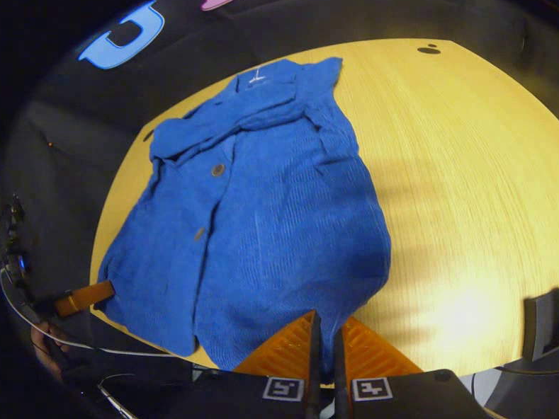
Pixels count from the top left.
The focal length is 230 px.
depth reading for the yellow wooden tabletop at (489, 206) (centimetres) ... 15
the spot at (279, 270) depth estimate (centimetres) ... 20
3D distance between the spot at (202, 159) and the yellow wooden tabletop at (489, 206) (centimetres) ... 39
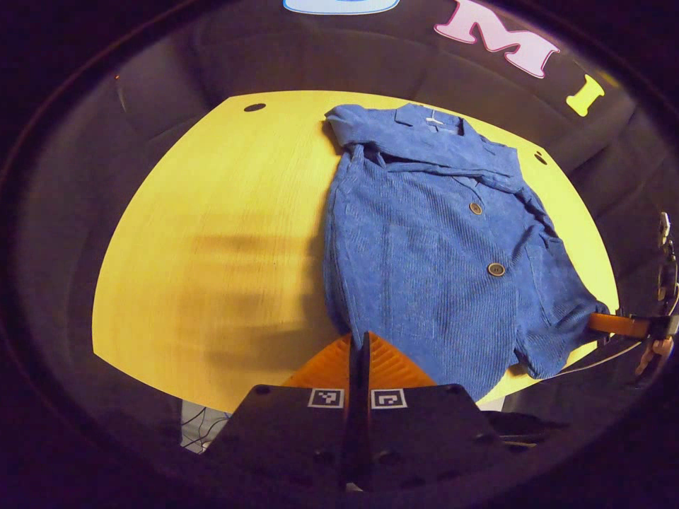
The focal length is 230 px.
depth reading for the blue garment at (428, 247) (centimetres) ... 25
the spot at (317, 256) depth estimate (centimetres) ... 25
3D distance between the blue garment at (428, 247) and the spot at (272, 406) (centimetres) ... 24
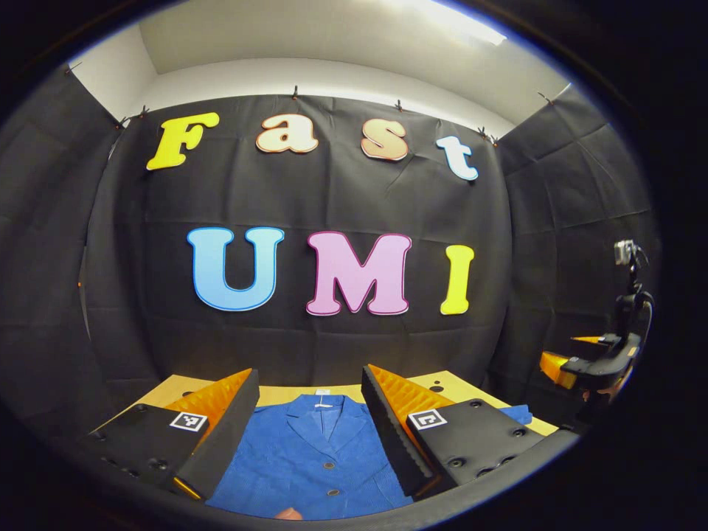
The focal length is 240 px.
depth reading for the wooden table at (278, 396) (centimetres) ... 66
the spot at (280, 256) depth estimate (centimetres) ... 74
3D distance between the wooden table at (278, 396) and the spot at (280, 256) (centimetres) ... 55
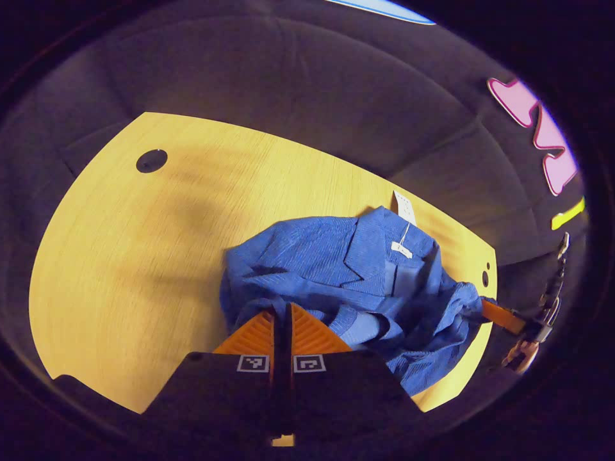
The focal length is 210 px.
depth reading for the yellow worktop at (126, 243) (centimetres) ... 20
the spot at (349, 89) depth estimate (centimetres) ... 22
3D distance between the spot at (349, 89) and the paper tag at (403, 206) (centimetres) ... 25
